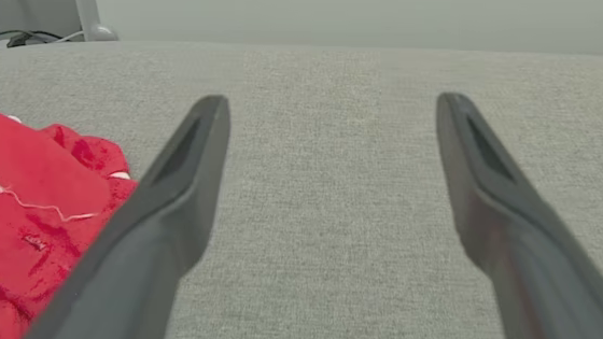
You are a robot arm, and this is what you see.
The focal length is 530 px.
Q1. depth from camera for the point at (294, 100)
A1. 37.5 cm.

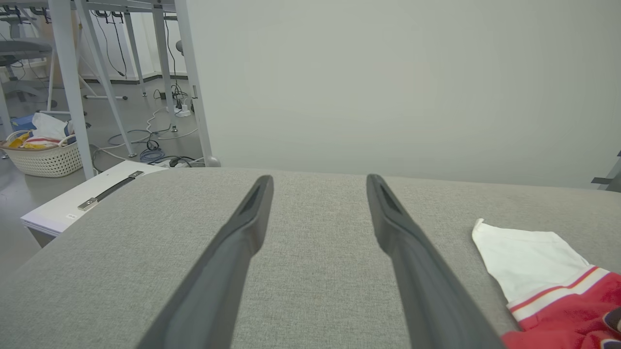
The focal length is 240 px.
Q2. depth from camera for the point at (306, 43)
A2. 53.5 cm.

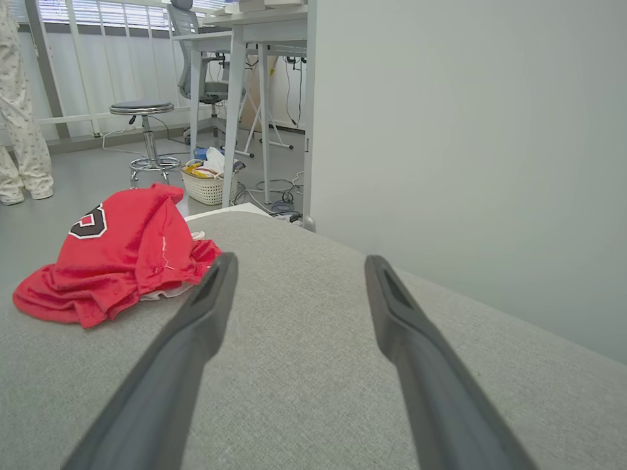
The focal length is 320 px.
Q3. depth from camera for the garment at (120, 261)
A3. 37.1 cm.

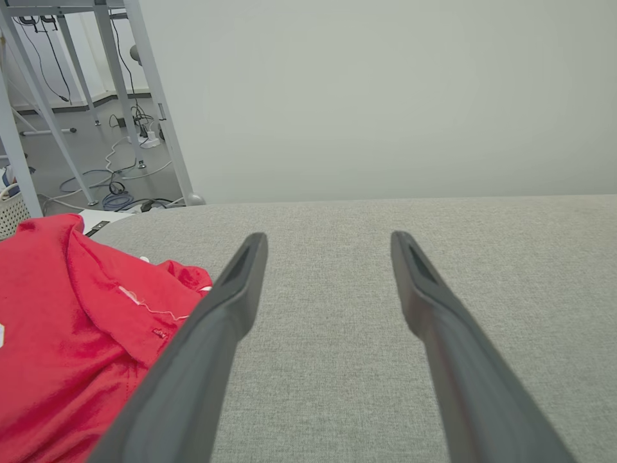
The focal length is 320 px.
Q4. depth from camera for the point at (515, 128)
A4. 58.5 cm.

